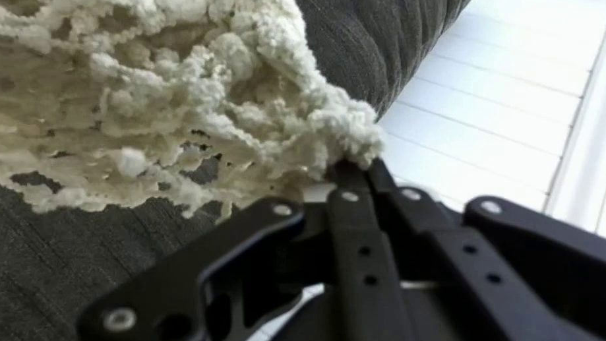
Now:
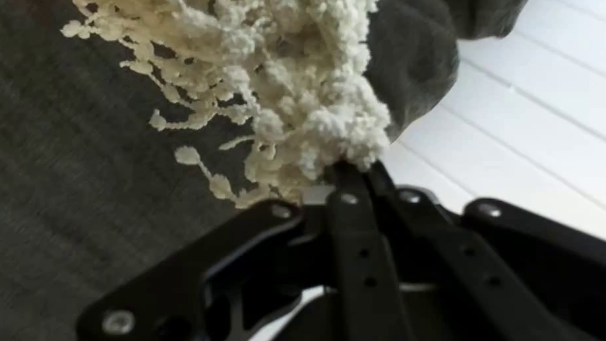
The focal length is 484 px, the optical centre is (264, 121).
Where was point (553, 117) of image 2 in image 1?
hidden
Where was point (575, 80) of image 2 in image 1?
hidden
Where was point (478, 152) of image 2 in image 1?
hidden
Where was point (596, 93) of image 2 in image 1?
hidden
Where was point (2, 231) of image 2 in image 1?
out of view
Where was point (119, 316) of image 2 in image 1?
on the gripper
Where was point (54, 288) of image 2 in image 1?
out of view
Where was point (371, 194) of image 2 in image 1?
on the gripper
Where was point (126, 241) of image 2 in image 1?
out of view
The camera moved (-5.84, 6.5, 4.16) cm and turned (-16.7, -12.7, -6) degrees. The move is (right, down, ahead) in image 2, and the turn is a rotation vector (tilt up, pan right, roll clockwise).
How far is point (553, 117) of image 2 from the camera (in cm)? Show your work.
In image 1: hidden, so can't triangulate
Depth by eye ≈ 147.2 cm
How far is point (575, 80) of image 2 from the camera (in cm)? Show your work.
In image 1: hidden, so can't triangulate
Depth by eye ≈ 148.8 cm
